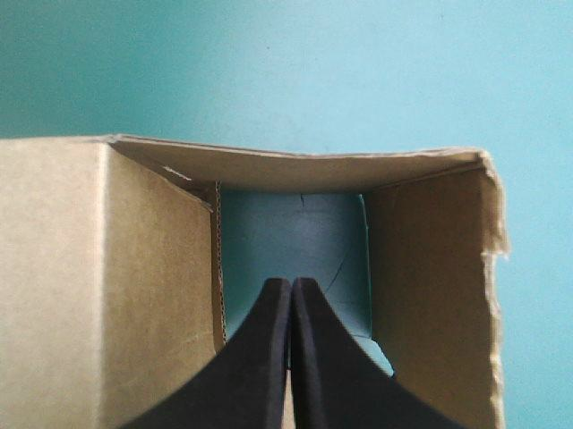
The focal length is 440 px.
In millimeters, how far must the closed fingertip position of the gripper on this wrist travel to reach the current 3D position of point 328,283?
181

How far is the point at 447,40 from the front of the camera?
0.30 metres

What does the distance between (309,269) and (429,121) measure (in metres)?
0.13

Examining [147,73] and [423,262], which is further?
[147,73]

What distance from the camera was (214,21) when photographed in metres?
0.30

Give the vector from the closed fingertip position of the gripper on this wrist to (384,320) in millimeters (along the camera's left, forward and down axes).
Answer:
(-57, 139, 42)

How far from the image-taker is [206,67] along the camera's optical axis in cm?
29.9

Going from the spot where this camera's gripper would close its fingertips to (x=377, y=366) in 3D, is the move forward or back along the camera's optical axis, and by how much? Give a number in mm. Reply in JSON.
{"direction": "back", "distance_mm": 46}

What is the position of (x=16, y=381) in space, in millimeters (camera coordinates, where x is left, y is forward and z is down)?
(64, 105, 44)

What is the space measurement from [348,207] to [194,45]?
15.1cm

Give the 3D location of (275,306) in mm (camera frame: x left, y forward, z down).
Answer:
(2, 100, 26)

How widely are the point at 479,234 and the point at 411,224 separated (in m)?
0.07

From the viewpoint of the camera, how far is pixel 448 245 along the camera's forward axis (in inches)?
6.31

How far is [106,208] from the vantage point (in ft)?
0.38

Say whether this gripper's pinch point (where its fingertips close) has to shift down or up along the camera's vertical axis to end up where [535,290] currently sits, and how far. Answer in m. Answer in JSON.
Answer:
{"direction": "down", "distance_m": 0.033}

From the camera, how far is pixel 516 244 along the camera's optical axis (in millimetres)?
300

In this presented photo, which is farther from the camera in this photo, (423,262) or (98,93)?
(98,93)

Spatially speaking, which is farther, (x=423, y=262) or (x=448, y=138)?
(x=448, y=138)

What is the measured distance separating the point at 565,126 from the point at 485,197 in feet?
0.71

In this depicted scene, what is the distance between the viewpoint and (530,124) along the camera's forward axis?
11.86 inches

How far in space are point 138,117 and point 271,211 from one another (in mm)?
109

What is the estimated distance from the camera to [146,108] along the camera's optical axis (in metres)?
0.30

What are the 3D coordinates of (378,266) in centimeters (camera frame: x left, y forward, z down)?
(-5.7, 27.1, 4.5)

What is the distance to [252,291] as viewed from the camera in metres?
0.30

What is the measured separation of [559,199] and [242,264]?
21.8 cm
